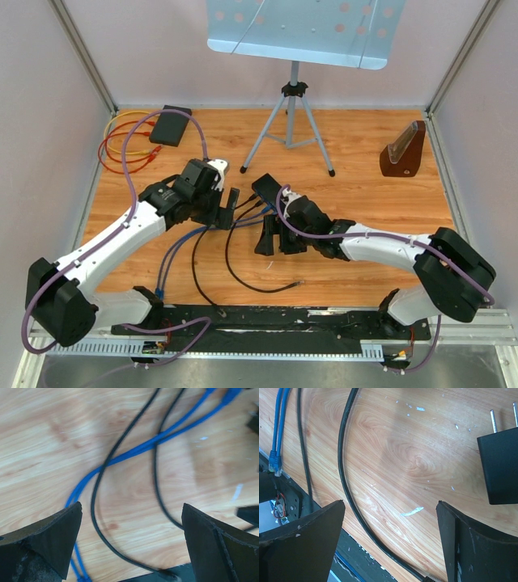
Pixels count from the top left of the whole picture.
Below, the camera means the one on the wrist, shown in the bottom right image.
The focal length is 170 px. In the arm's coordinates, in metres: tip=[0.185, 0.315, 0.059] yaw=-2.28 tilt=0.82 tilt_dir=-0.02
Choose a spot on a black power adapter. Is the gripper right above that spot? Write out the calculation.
Black power adapter: at (515, 463)
Where the gripper would land: (414, 491)
Error right in the picture ≈ 0.085 m
Error up in the picture ≈ 0.040 m
Picture right, in the arm's axes = (cos(yaw), sin(yaw)) = (cos(-2.28), sin(-2.28)) = (-0.651, -0.759)
Picture up, in the arm's axes = (-sin(yaw), cos(yaw)) = (0.759, -0.651)
Move = error right · picture right + error up · picture up = 0.085 · (-0.651, -0.759) + 0.040 · (0.759, -0.651) = (-0.025, -0.091) m
Target = tip + move = (0.185, 0.315) + (-0.025, -0.091) = (0.160, 0.224) m
Length of the move = √((-0.025)² + (-0.091)²) = 0.094 m
Lined up (within 0.02 m)? 0.094 ≥ 0.02, so no
